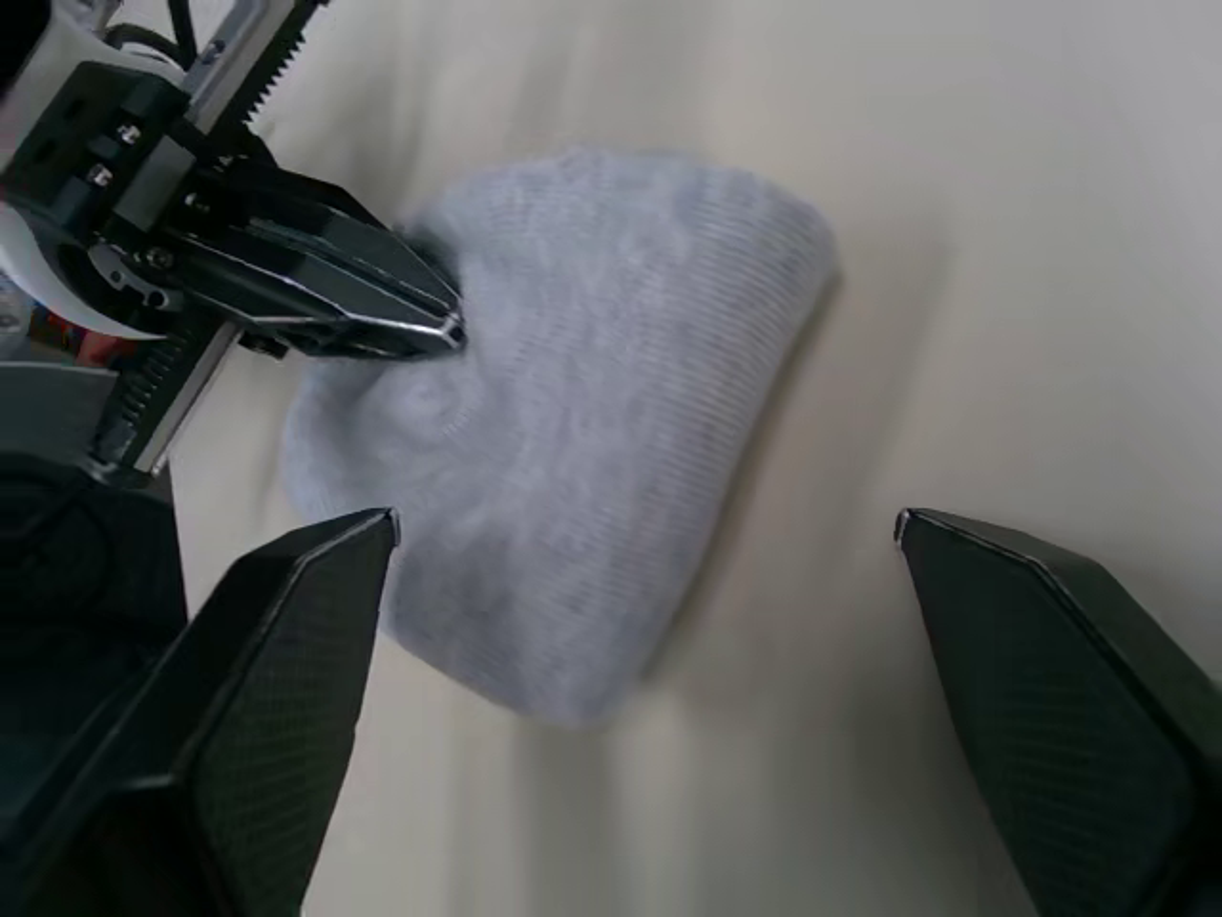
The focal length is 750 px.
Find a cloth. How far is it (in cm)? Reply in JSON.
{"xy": [554, 459], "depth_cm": 11.1}
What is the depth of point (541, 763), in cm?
12.3
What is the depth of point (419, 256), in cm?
14.7
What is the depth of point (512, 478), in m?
0.116
